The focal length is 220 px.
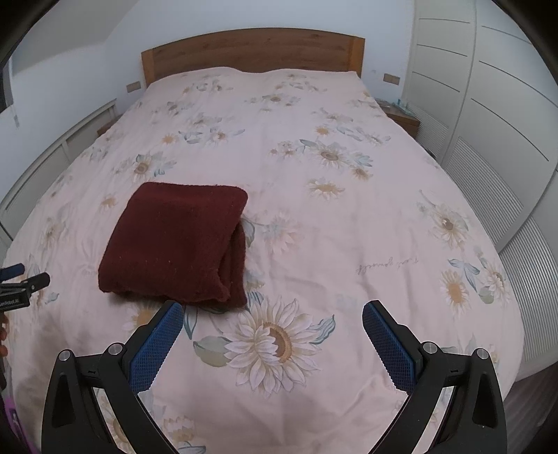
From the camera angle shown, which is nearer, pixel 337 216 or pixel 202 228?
pixel 202 228

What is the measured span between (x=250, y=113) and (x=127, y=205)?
683 mm

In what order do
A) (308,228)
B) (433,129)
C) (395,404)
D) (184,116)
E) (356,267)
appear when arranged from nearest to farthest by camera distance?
(395,404)
(356,267)
(308,228)
(184,116)
(433,129)

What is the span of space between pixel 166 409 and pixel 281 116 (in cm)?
95.1

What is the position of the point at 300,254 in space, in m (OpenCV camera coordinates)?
(0.044, 0.026, 0.366)

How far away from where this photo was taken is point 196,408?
0.209 m

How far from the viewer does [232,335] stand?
282mm

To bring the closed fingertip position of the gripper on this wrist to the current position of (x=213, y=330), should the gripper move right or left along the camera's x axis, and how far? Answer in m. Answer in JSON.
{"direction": "left", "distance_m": 0.089}

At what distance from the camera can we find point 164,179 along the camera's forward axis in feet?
1.663

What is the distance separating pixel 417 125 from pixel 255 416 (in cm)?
201.4

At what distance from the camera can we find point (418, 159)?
0.616 m

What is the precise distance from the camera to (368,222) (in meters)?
0.408

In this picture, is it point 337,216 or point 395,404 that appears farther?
point 337,216

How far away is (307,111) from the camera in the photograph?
0.830 metres

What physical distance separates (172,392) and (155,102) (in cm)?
143.0

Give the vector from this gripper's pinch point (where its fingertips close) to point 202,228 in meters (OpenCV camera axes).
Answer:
(-0.101, -0.050, 0.159)

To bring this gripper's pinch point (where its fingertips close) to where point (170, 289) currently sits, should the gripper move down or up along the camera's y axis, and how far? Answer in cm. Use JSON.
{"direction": "down", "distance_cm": 3.1}

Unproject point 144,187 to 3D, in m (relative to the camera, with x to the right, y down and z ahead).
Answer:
(-0.263, -0.104, 0.372)

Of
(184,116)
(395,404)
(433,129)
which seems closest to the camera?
(395,404)

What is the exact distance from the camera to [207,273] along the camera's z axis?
0.252 m

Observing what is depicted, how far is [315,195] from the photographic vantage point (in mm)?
457

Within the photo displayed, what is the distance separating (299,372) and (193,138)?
2.445 ft

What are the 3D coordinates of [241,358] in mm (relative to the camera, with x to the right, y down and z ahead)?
(-45, 163, 262)

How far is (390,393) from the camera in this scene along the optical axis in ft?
0.702

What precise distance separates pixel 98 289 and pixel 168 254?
0.686 feet

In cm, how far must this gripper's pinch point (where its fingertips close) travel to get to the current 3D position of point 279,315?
18.8

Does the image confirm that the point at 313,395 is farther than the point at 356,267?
No
